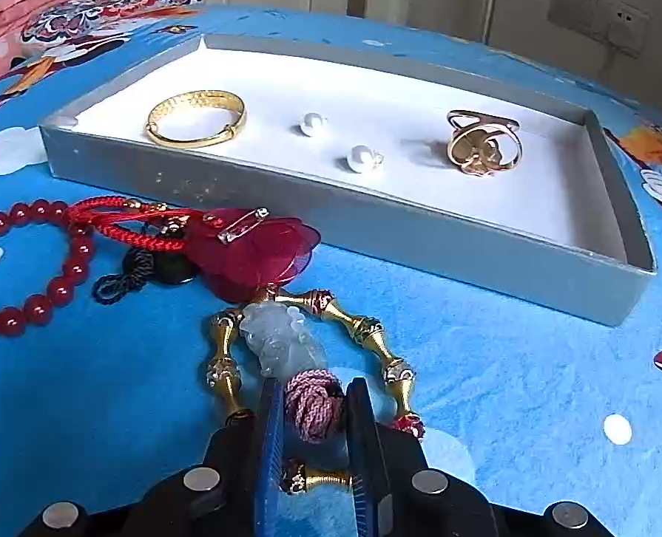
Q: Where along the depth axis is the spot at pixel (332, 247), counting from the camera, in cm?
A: 18.9 cm or so.
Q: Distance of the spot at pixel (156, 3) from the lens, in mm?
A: The camera is 662 mm from the spot at pixel (156, 3).
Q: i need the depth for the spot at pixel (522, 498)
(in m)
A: The spot at pixel (522, 498) sits about 0.115 m away.
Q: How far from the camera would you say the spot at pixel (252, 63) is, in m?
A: Around 0.309 m.
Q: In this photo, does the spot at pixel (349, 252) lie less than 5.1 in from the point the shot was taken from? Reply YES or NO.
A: NO
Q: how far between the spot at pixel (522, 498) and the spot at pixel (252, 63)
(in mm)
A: My estimate is 315 mm.
